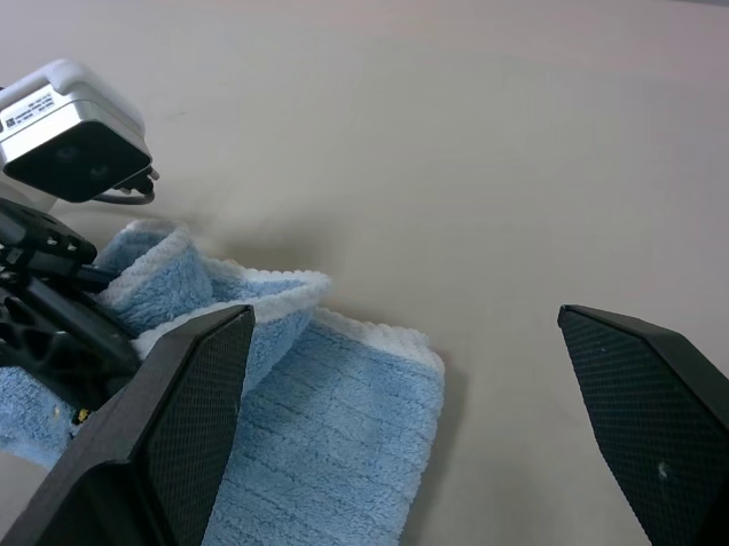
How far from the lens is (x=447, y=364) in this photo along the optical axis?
19.5 centimetres

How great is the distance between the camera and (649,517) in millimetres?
71

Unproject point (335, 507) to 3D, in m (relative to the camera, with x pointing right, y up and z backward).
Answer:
(-0.010, -0.077, -0.147)

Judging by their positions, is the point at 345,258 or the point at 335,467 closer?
the point at 335,467

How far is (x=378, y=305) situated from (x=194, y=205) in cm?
13.0

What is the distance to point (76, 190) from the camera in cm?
17.2

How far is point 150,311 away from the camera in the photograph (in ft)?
0.546

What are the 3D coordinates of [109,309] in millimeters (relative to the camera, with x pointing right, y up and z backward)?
(-92, -13, -159)

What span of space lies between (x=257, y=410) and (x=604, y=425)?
0.400 feet

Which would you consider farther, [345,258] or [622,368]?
[345,258]

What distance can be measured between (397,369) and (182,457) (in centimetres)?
11.8

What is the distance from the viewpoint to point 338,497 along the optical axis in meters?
0.149

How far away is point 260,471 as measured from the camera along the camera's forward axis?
0.154 m

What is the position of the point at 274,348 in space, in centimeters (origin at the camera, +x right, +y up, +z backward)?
(-3.2, -2.7, -15.9)

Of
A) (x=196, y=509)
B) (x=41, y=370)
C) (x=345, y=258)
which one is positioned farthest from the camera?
(x=345, y=258)

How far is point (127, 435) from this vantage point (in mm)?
57

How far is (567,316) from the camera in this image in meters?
0.099

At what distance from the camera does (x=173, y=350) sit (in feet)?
0.234

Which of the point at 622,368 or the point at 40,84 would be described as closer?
the point at 622,368

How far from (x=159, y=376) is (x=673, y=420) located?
76mm

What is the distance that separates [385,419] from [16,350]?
0.125 meters

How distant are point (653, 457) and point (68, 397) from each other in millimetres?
158

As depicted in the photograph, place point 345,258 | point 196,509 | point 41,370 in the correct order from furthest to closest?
point 345,258, point 41,370, point 196,509
